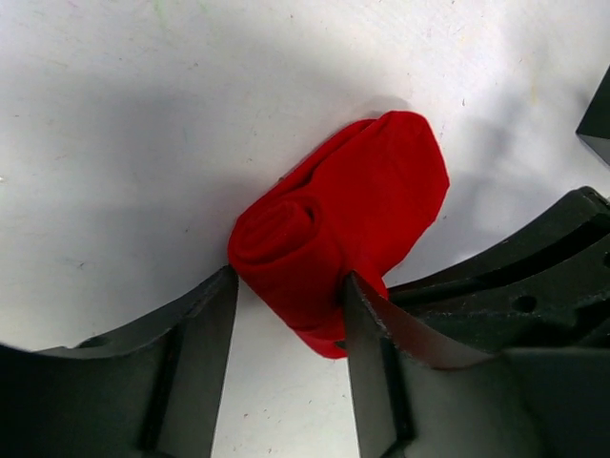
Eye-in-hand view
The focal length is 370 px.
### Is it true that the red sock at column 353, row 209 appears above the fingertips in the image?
Yes.

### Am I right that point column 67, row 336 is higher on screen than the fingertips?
No.

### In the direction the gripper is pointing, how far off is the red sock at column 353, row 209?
Approx. 2.4 centimeters.

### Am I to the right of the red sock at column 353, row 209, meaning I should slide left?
No

